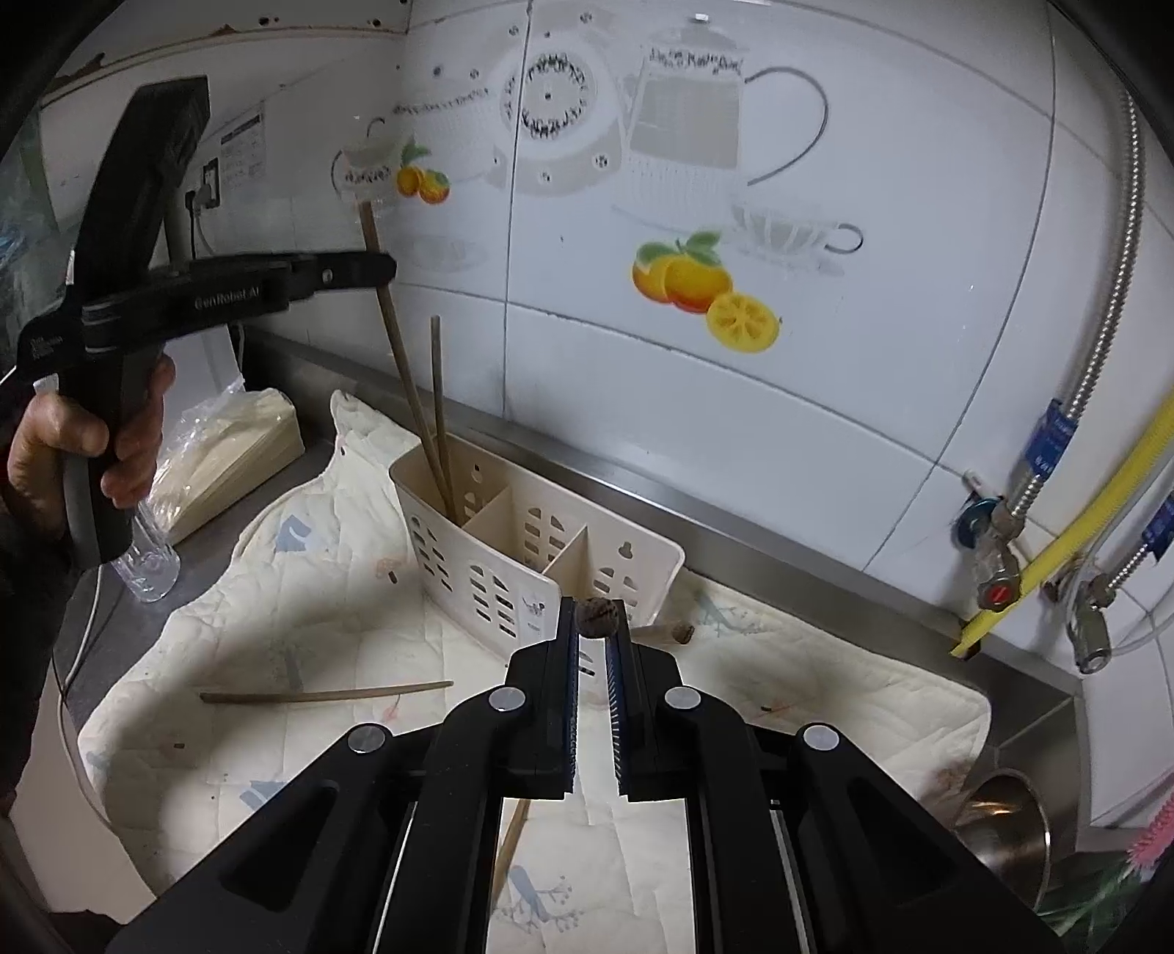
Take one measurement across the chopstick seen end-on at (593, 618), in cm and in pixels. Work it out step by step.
Real size ≈ 1.3 cm
Opposite edges: (575, 618), (626, 618)
Size in pixels = 626 - 575 = 51 px
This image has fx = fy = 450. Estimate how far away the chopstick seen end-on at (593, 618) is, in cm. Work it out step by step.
Depth = focal length × real size / size in pixels = 450 × 1.3 / 51 = 11.5 cm
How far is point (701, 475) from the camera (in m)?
0.330
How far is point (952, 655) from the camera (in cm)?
26.5
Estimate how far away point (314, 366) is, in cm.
45.6
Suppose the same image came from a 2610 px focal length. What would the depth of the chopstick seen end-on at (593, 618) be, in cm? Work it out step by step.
Depth = focal length × real size / size in pixels = 2610 × 1.3 / 51 = 66.5 cm
